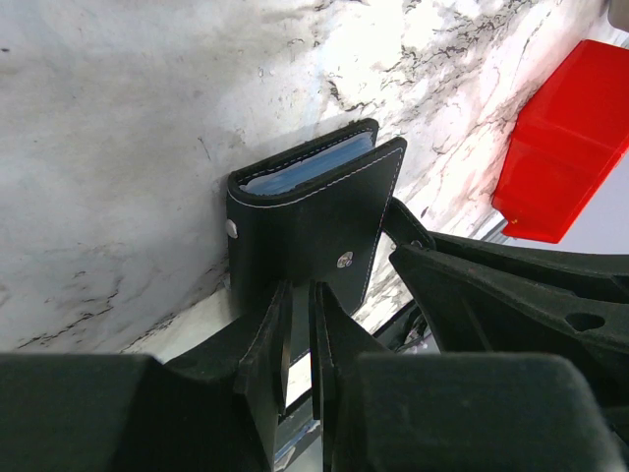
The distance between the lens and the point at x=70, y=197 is 8.5 cm.
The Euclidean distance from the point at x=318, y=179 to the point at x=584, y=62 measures 32.1 cm.
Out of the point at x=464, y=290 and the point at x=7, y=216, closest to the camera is the point at x=7, y=216.
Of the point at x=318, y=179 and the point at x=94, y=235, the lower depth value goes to the point at x=94, y=235.
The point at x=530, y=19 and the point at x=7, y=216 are 26.7 cm apart.
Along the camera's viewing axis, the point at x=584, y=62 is 31.7 cm out.
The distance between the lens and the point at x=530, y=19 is 22.2 cm.
